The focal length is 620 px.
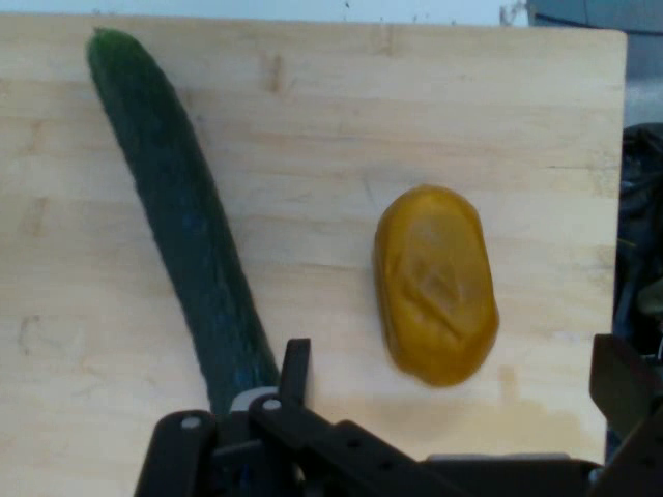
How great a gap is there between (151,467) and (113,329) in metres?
0.261

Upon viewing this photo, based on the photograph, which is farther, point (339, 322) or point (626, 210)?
point (626, 210)

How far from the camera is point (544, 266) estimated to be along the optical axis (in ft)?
1.065

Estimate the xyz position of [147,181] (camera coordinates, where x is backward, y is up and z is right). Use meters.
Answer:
(-0.330, 0.035, -0.097)

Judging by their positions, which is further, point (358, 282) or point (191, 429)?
point (358, 282)

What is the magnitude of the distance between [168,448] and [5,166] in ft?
1.053

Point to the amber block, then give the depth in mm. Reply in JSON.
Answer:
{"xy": [435, 283], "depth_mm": 272}

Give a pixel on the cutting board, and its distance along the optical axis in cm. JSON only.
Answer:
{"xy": [312, 136], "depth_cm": 36.0}

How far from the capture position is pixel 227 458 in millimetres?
119

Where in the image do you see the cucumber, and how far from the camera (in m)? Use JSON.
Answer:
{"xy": [181, 222], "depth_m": 0.322}

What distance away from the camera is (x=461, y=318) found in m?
0.268

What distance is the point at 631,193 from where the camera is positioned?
2.337 ft

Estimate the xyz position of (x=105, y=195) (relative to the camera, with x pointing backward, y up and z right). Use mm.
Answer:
(-366, 31, -132)

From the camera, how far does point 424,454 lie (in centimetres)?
31.8

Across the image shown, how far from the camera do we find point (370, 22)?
0.369m

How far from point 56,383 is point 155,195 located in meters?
0.122

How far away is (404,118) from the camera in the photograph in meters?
0.353

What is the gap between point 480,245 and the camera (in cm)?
28.0

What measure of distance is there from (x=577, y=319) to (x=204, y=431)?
0.246m

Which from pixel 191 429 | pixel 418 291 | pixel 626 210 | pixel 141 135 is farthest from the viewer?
pixel 626 210
